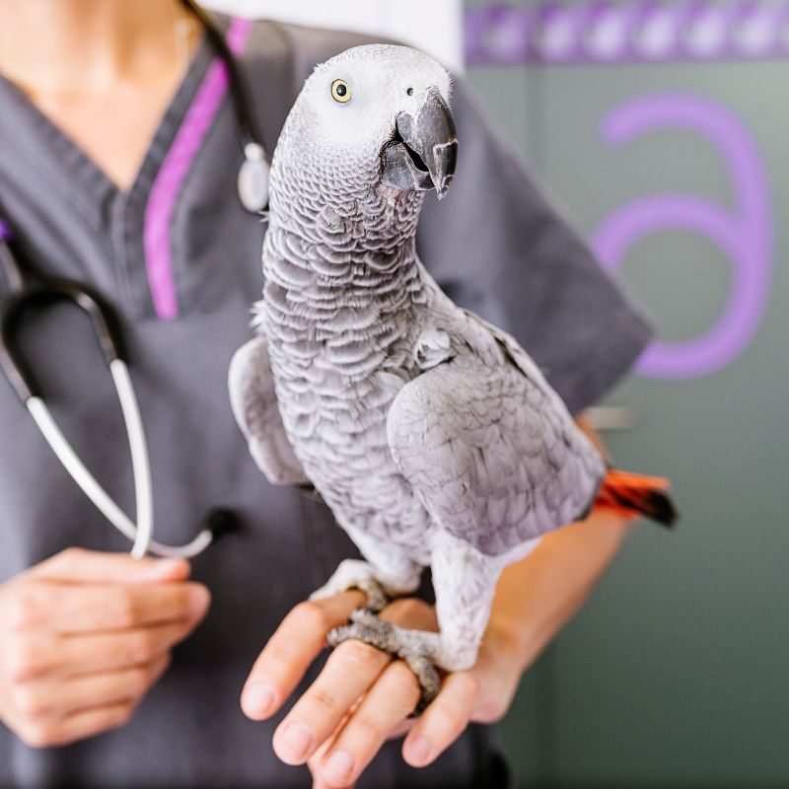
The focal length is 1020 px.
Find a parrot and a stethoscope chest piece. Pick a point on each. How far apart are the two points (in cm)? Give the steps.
Parrot: pixel (400, 370), depth: about 51.3 cm
Stethoscope chest piece: pixel (253, 179), depth: about 55.1 cm
Difference in the image plane: about 13.1 cm
Depth difference = 55.1 - 51.3 = 3.8 cm
Distance = sqrt(difference in the image plane^2 + depth difference^2) = sqrt(13.1^2 + 3.8^2) = 13.6 cm
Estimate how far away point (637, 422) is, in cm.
82.5
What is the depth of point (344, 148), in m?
0.448
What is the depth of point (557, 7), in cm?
76.9
